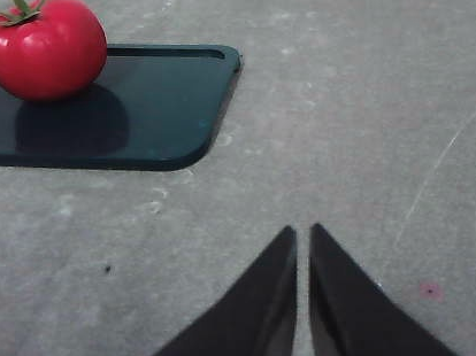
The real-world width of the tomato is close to 3.1 inches.
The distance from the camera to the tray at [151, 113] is 14.7 inches.
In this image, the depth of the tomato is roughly 13.8 inches.
